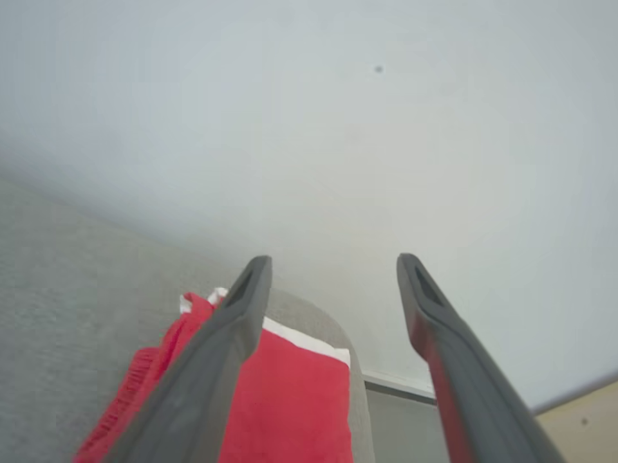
is the point at (69,96) closer than 0.6 m to the camera
Yes
How far back from the lens is the point at (119,85)? In meters, please. No need to be exact.
0.32
what is distance between the point at (297,245) and the point at (464,339)
In meters, please. No need to be exact.
0.35
How far is the point at (443,50) located from the point at (119,85)? In meters, please. No need to be exact.
0.30
